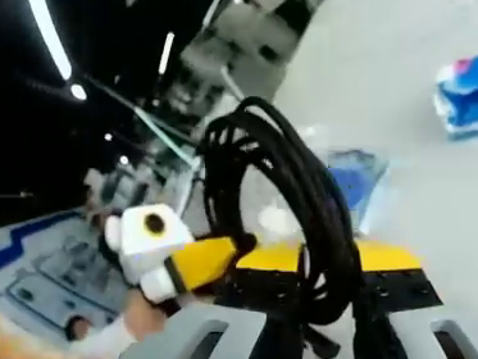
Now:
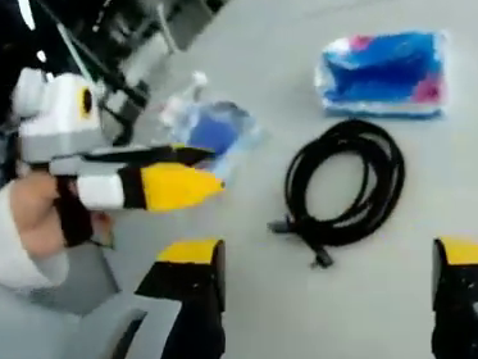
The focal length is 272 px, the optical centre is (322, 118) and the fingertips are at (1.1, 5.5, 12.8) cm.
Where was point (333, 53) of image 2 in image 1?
[445, 81]
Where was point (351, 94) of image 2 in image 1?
[471, 115]
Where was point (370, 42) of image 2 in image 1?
[470, 64]
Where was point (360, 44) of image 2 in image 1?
[461, 67]
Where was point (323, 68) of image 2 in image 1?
[441, 98]
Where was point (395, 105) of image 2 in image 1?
out of view
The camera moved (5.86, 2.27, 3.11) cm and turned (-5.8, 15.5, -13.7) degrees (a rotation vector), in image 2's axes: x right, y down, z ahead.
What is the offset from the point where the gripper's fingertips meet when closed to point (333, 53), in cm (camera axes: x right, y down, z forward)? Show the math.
Match in image 1: (445, 81)
Lens distortion: too large to triangulate
Depth by eye ≈ 29.1 cm
Right of the camera ≈ 1.2 cm
Down from the camera ≈ -7.2 cm
Offset = (right, down, depth) - fingertips = (1.2, -7.2, 29.1) - (1.1, 5.5, 12.8) = (0.1, -12.7, 16.3) cm
Between the fingers? no
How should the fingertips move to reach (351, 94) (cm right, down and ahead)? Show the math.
Match in image 1: (471, 115)
Lens distortion: too large to triangulate
Depth by eye ≈ 27.4 cm
Right of the camera = (x - centre x) * depth / focal length = (351 - 322) * 27.4 / 272 = 2.9 cm
Down from the camera = (y - centre y) * depth / focal length = (94 - 118) * 27.4 / 272 = -2.4 cm
Offset = (right, down, depth) - fingertips = (2.9, -2.4, 27.4) - (1.1, 5.5, 12.8) = (1.8, -7.9, 14.6) cm
Between the fingers? no
